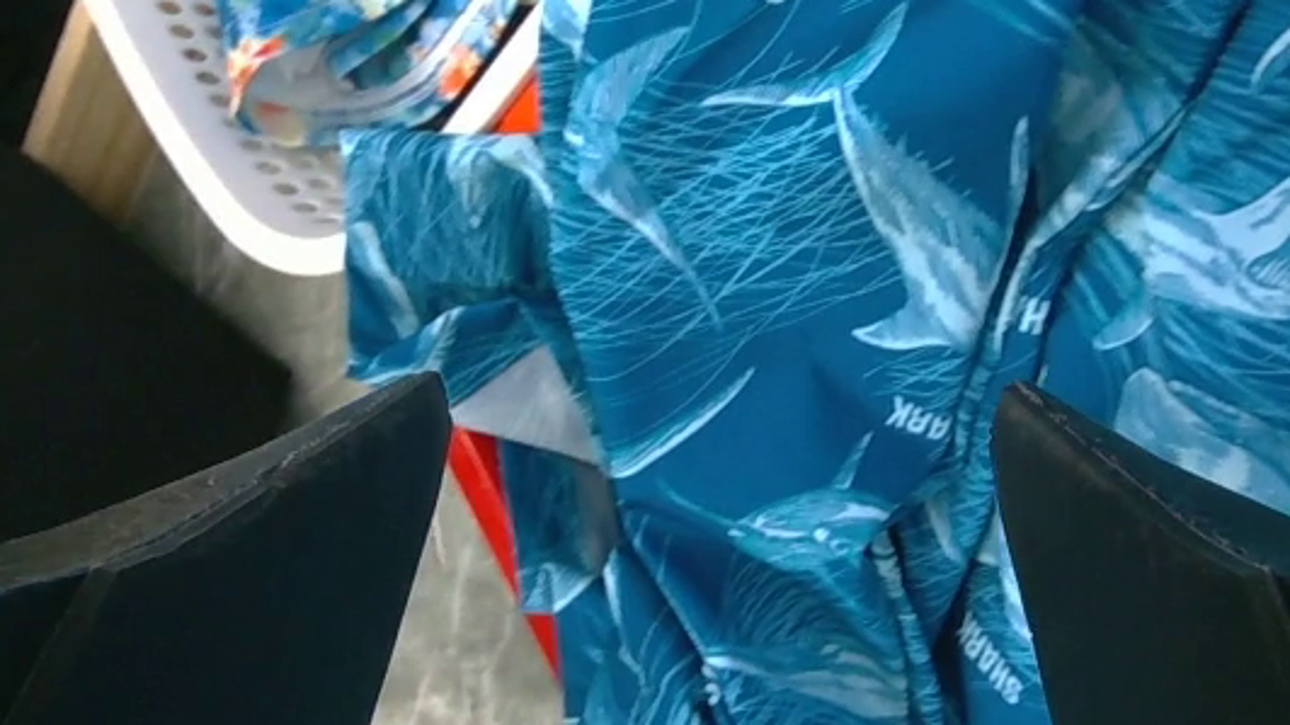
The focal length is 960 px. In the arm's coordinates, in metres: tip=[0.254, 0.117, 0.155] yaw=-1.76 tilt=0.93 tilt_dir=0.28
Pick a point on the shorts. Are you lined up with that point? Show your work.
Shorts: at (723, 505)
Where the gripper would land, going straight down: (900, 343)
Error right in the picture ~ -0.036 m
Error up in the picture ~ -0.037 m
Picture right, in the arm's axes = (cos(yaw), sin(yaw)) = (cos(-1.76), sin(-1.76)) = (-0.188, -0.982)
Picture up, in the arm's axes = (-sin(yaw), cos(yaw)) = (0.982, -0.188)
Move = error right * picture right + error up * picture up = -0.036 * (-0.188, -0.982) + (-0.037) * (0.982, -0.188) = (-0.030, 0.042) m
Target = tip + move = (0.254, 0.117) + (-0.030, 0.042) = (0.224, 0.159) m
Distance to move = sqrt((-0.030)**2 + 0.042**2) = 0.052 m
Lined up (within 0.02 m)? 0.052 >= 0.02, so no
